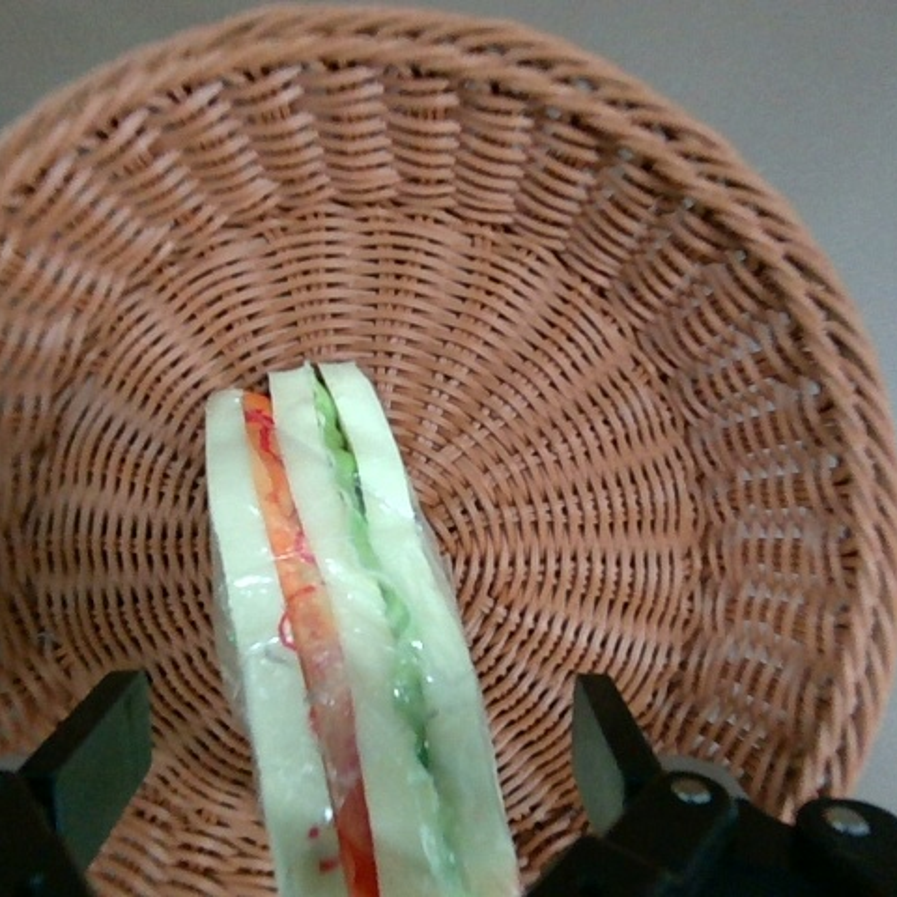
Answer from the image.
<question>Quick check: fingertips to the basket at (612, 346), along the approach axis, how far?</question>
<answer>0.082 m</answer>
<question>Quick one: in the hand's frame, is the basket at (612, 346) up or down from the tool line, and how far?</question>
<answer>Up 0.076 m</answer>
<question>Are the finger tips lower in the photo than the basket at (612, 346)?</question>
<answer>Yes</answer>
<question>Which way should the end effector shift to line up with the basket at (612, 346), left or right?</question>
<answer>Right</answer>
